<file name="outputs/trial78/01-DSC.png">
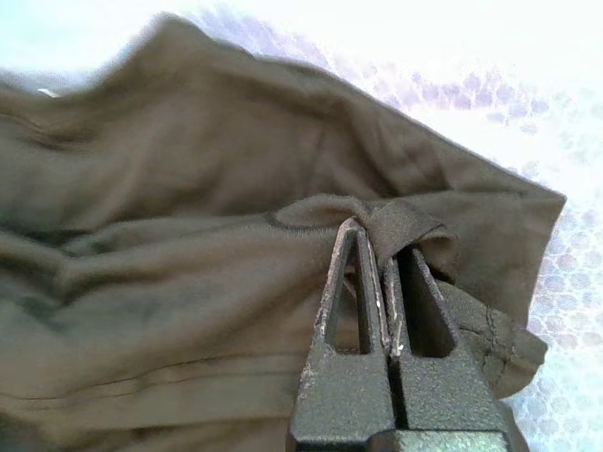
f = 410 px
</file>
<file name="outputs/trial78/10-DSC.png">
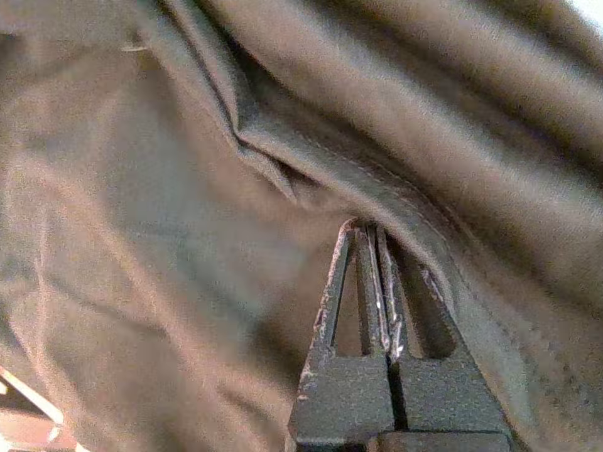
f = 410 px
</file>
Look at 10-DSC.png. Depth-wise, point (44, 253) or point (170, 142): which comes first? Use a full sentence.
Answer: Of point (44, 253) and point (170, 142), nearest the camera position is point (170, 142).
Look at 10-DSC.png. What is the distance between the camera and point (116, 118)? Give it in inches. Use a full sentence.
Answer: In camera coordinates, point (116, 118) has a depth of 7 inches.
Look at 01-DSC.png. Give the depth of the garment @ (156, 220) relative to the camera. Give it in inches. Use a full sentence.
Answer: The camera is separated from the garment @ (156, 220) by 7 inches.
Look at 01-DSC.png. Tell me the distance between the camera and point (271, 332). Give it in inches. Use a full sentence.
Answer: Point (271, 332) appears at a camera distance of 6 inches.
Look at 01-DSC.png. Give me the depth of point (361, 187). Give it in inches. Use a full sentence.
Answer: The distance between the lens and point (361, 187) is 6 inches.
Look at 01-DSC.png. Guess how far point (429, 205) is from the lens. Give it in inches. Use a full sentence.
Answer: By my estimate, point (429, 205) is 5 inches from the camera.
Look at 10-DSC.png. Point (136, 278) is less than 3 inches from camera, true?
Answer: No
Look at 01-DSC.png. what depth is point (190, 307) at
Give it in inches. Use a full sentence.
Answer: Seen from the camera, point (190, 307) lies at a depth of 6 inches.
